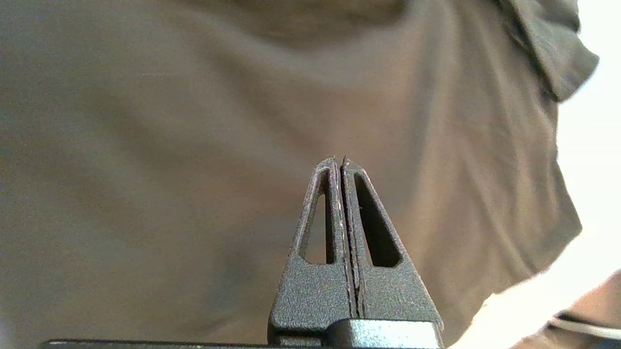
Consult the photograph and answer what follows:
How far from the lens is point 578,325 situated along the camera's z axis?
1040mm
